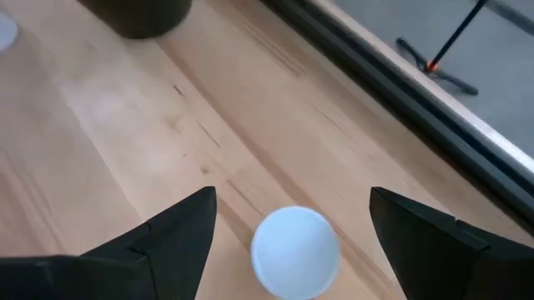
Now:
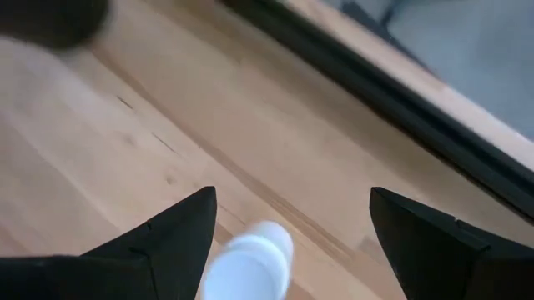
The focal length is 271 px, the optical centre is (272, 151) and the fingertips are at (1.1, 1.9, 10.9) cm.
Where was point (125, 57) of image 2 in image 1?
[188, 50]
